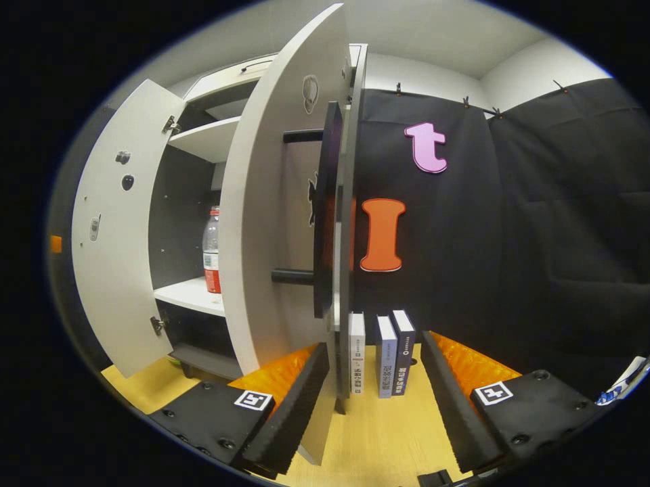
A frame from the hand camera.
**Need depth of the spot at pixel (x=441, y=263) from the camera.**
It's 79.6 centimeters away.

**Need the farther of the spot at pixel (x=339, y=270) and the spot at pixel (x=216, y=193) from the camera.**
The spot at pixel (x=216, y=193).

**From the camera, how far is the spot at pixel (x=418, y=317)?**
Approximately 81.7 centimeters.

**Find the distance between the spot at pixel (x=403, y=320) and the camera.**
About 52.6 centimeters.

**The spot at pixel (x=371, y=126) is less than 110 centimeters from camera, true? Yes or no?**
Yes

